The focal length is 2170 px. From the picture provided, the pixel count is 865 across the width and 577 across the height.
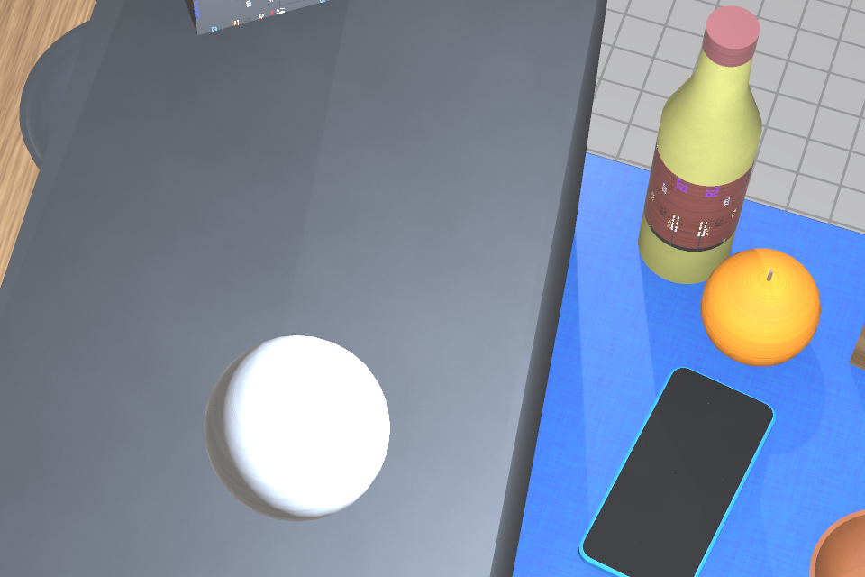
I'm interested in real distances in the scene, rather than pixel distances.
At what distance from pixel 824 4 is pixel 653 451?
1425 millimetres

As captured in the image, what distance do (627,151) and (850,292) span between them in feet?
3.744

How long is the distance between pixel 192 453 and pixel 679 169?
503 millimetres

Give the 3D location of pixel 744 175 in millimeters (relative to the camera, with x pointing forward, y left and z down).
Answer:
(1298, -187, -68)

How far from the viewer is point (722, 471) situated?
131.4 centimetres

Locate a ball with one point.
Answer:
(296, 428)

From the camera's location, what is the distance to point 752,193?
2491 mm

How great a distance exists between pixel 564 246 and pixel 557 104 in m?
0.229

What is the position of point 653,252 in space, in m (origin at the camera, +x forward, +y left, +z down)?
(1.377, -0.141, -0.023)

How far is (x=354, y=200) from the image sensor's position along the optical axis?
929 millimetres

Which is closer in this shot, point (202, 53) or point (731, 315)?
point (202, 53)

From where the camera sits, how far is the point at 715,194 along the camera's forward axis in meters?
1.299

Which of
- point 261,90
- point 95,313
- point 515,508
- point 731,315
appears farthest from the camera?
point 731,315

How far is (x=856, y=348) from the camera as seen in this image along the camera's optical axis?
134.5 cm

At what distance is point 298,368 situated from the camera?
31.80 inches

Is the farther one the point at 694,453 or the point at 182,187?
the point at 694,453

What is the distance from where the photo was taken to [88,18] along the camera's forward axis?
1072 millimetres

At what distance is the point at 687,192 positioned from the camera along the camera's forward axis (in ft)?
4.268
